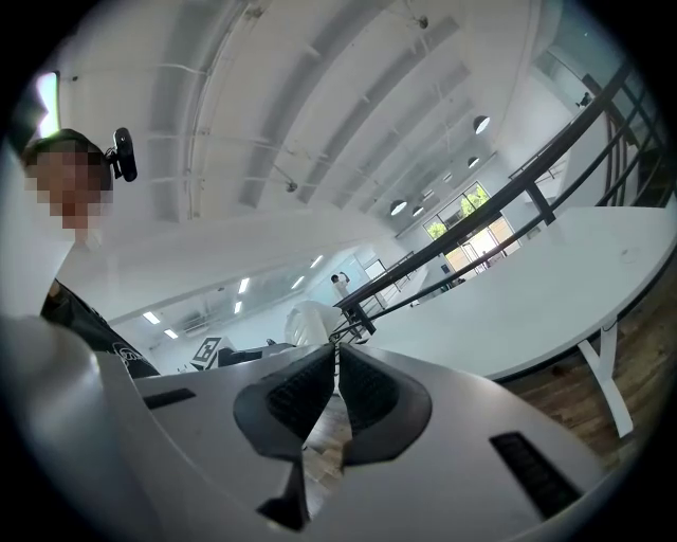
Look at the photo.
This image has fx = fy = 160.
How far into the scene is the spot at pixel (209, 239), counting from the camera? (Unit: m) It's about 2.35 m away.
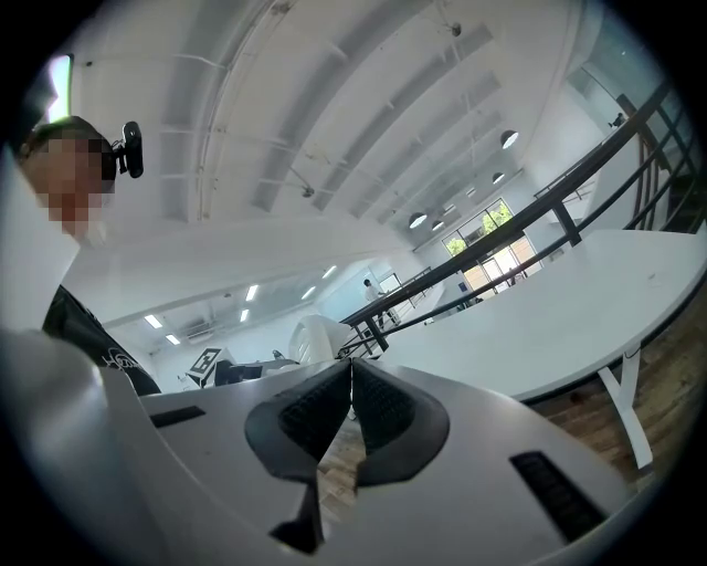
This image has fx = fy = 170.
How far into the scene is the spot at pixel (398, 213), counting from the camera? (Unit: m) It's about 6.29 m away.
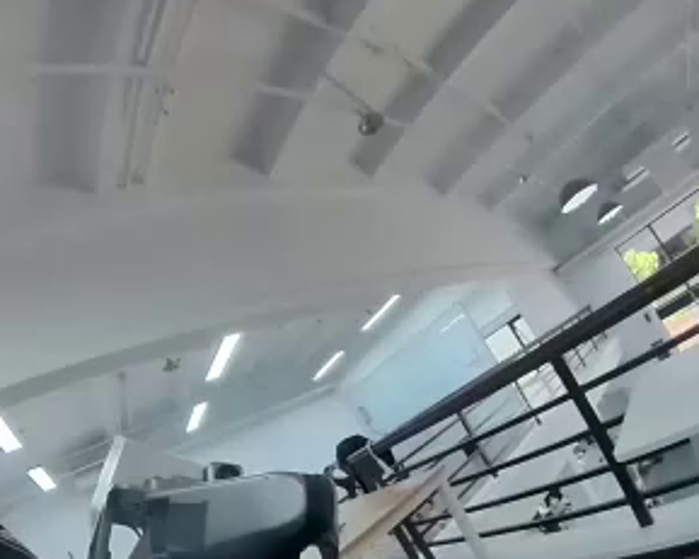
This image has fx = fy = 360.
How far into the scene is the spot at pixel (122, 347), counting from the camera? (Unit: m) It's about 2.09 m away.
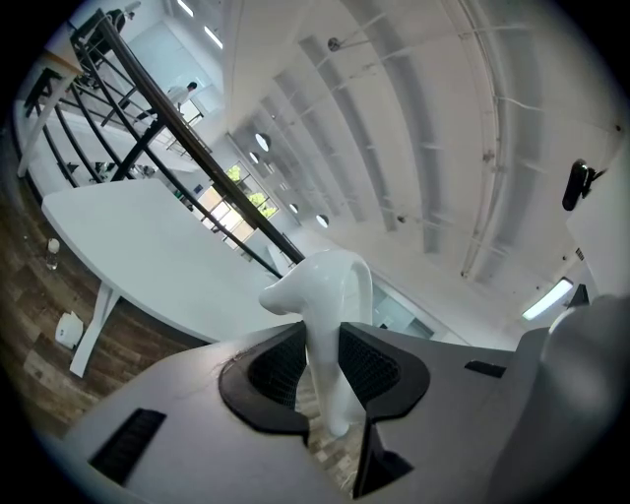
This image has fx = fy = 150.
How far into the scene is the spot at pixel (307, 247), counting from the camera? (Unit: m) It's about 7.33 m away.
